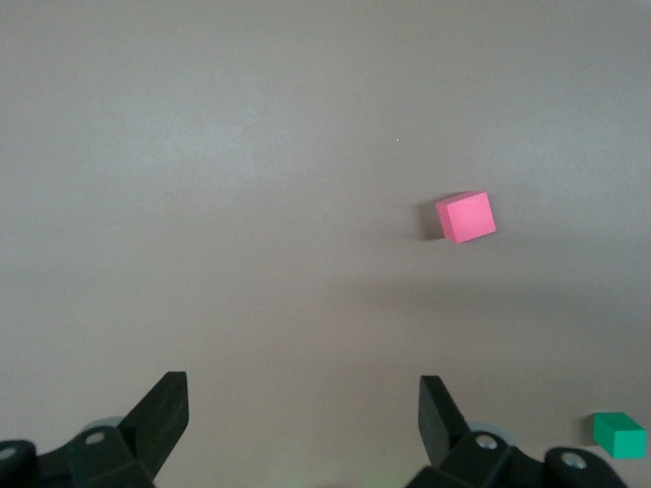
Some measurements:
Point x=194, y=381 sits 26.6 in from the camera.
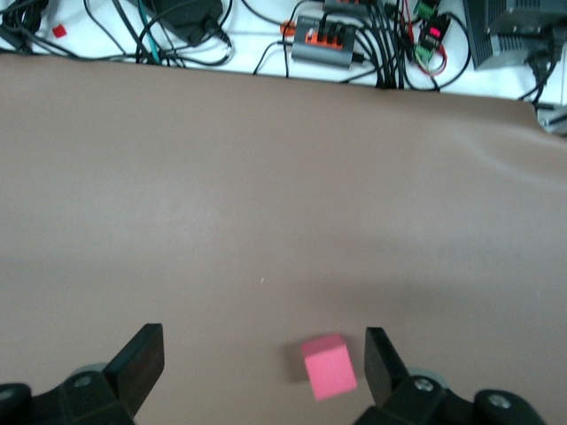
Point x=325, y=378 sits 18.3 in from the camera.
